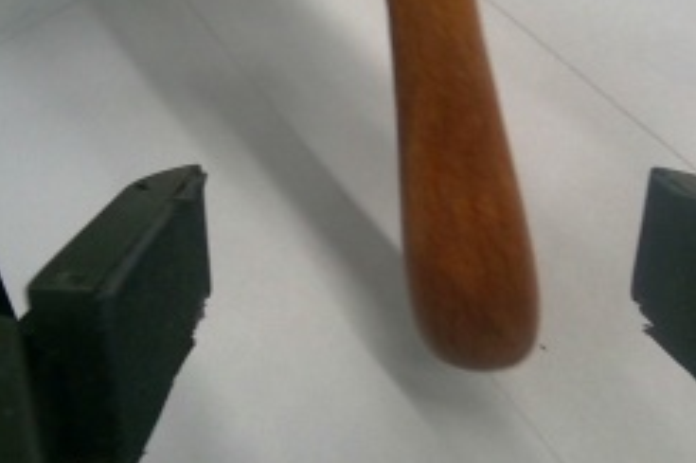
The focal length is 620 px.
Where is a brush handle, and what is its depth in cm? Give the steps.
Pixel: (472, 282)
Edges: (401, 148), (505, 133)
Size in pixels = sqrt((505 - 401)^2 + (148 - 133)^2) = 105 px
Real size ≈ 2.2 cm
Distance from the camera = focal length * real size / size in pixels = 620 * 2.2 / 105 = 13.0 cm
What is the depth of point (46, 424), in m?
0.061
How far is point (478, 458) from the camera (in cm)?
16.1
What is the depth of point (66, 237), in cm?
21.0
